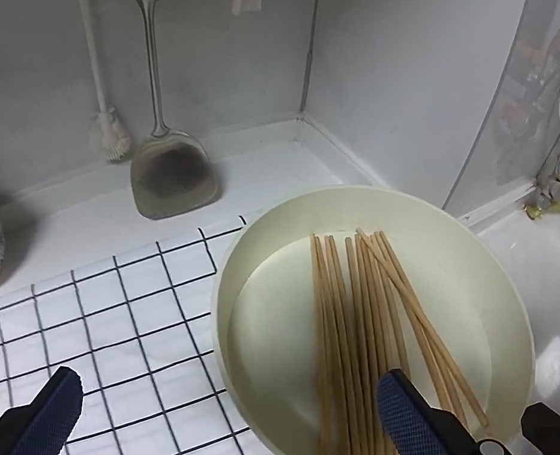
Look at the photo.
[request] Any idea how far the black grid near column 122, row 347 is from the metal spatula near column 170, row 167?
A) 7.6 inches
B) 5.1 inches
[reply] A
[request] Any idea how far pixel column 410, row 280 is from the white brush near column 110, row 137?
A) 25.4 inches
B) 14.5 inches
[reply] B
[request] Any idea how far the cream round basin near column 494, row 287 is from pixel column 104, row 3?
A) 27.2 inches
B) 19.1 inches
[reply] B
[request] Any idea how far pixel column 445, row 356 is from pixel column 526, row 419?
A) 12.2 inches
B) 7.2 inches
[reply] B
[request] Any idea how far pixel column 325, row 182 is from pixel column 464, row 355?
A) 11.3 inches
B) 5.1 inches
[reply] A
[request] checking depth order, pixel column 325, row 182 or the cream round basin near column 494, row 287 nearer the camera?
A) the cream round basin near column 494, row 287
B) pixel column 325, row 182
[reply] A
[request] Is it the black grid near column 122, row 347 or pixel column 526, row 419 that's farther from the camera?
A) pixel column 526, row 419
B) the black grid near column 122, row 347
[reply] B
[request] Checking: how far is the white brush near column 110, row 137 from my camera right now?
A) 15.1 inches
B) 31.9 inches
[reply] A
